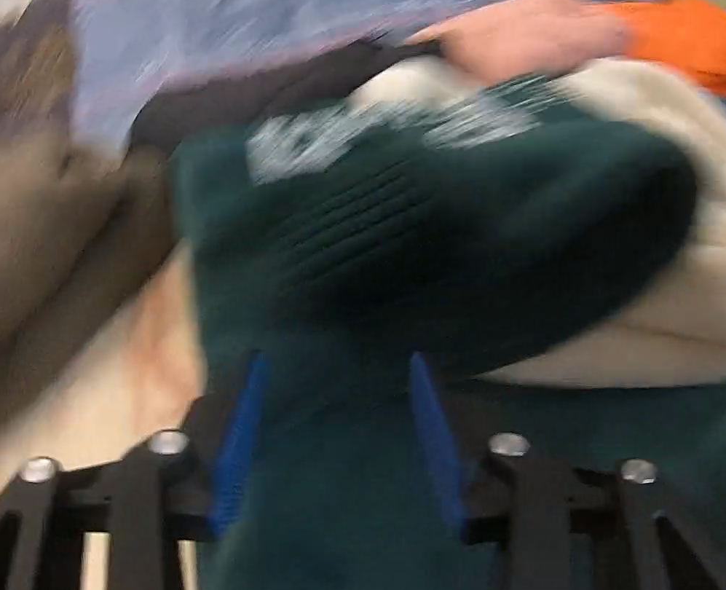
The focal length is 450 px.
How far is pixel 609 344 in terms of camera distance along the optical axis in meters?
0.18

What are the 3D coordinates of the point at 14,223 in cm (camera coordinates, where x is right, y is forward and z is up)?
(-22.8, 22.4, 4.1)

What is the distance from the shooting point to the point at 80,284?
27.0cm

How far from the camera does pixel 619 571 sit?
54 millimetres

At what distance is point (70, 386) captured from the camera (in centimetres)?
25.8

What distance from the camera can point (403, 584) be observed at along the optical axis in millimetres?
132

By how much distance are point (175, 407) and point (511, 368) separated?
171 mm

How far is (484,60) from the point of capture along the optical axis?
1.110ft

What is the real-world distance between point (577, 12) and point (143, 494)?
0.51m

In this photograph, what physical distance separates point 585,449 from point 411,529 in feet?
0.26

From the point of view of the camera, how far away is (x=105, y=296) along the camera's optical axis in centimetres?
28.5

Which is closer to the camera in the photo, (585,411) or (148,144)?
(585,411)

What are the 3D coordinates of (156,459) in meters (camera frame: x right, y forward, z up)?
(-0.037, 0.071, -0.031)

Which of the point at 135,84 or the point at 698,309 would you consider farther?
the point at 135,84

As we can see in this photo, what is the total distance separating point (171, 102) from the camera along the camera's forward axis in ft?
1.18

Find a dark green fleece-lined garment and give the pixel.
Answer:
[482, 235]

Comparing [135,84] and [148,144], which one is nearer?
[148,144]

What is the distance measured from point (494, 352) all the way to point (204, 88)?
1.086 feet
